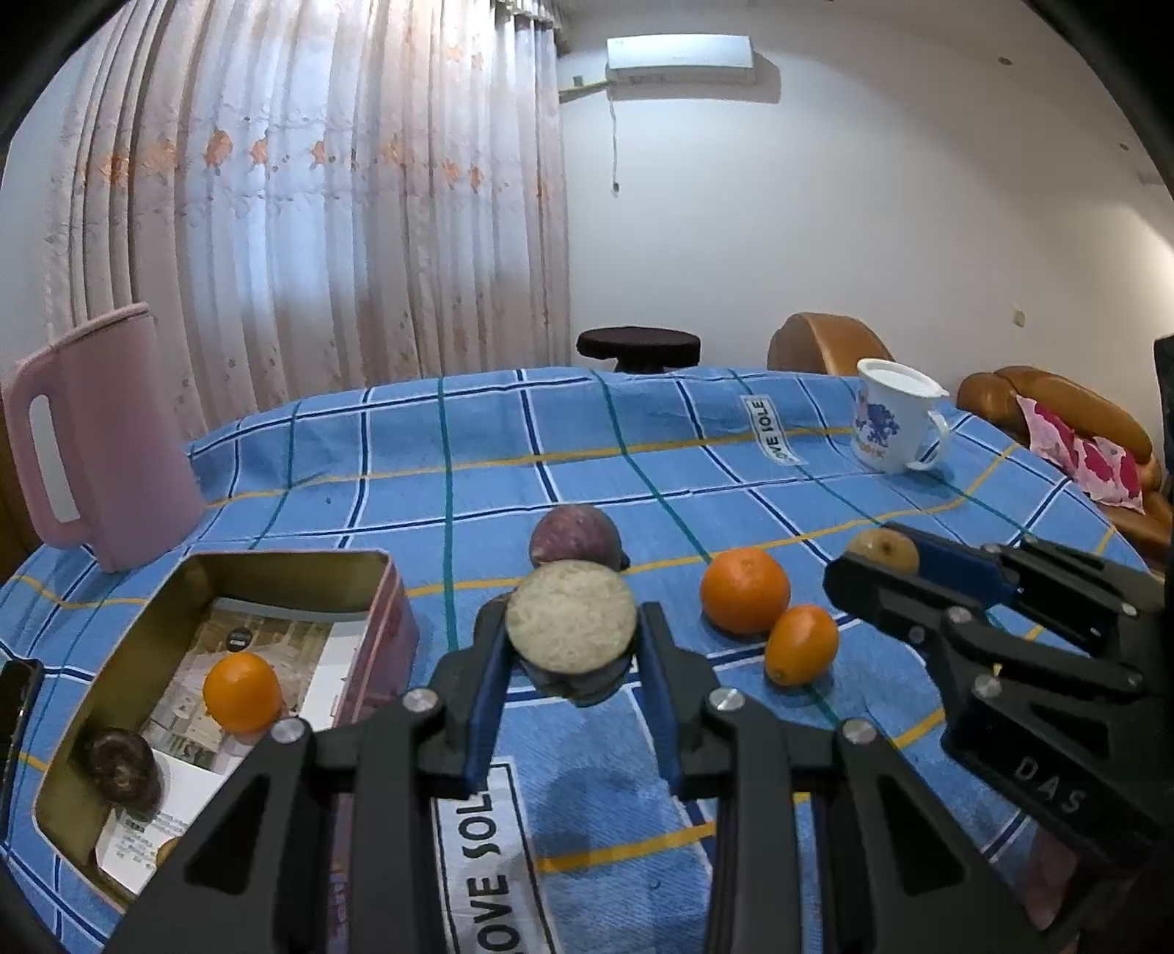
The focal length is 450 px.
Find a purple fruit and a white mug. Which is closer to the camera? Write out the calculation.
Purple fruit: at (574, 535), depth ≈ 22.4 cm
White mug: at (891, 426), depth ≈ 35.1 cm
Depths: 22.4 < 35.1
Closer to the camera: purple fruit
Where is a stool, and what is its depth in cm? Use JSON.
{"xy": [636, 346], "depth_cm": 196.6}
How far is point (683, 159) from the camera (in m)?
1.893
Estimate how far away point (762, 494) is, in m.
0.336
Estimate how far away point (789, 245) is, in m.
1.961
